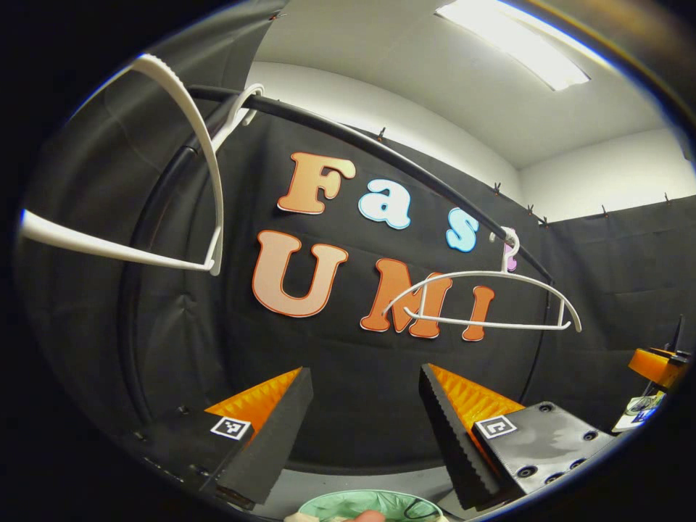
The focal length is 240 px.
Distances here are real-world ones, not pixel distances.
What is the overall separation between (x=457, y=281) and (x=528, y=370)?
0.821 metres

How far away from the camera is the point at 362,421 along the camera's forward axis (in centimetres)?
72.8

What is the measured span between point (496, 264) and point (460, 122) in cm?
179.4

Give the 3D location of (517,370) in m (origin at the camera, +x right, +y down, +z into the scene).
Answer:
(0.904, 0.682, 0.869)

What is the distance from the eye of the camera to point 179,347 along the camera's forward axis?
60.2cm

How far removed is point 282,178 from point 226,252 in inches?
15.64

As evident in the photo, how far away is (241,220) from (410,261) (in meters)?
0.690

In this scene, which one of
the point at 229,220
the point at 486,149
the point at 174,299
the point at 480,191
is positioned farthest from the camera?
the point at 486,149

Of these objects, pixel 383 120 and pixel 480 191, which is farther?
pixel 383 120

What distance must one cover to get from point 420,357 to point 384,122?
1717 mm

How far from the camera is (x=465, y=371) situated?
836 millimetres

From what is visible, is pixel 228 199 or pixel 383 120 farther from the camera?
pixel 383 120

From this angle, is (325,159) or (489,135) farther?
(489,135)

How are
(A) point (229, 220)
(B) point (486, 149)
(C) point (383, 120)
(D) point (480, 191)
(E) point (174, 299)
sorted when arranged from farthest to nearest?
(B) point (486, 149), (C) point (383, 120), (D) point (480, 191), (A) point (229, 220), (E) point (174, 299)

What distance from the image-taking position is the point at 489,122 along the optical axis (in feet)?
5.184

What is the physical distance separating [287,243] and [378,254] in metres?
0.345

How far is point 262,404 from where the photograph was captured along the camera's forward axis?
91mm

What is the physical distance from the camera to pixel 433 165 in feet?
3.296

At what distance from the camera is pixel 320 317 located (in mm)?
786

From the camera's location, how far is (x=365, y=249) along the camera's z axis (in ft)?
2.866

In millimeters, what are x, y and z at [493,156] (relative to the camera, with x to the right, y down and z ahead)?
(1474, -1242, 1823)

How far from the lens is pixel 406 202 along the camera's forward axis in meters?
0.939

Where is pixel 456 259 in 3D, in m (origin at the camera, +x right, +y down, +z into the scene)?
(0.471, -0.006, 0.932)
